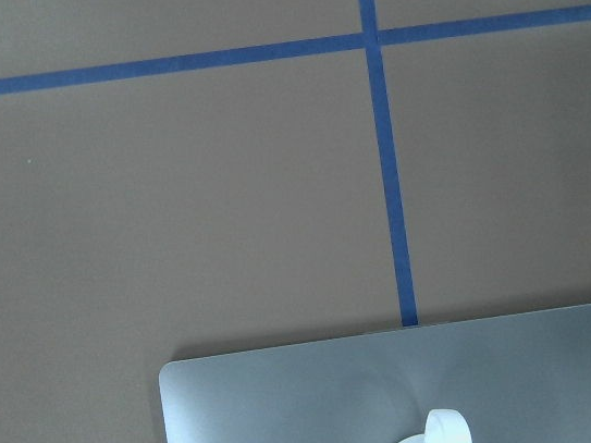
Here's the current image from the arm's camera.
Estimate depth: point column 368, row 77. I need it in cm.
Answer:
about 33 centimetres
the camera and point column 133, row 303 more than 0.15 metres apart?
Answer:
yes
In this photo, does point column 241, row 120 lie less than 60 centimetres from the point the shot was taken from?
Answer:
yes
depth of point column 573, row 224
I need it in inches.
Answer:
about 13 inches
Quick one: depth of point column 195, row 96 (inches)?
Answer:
about 13 inches
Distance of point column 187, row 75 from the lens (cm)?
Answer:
about 33 centimetres
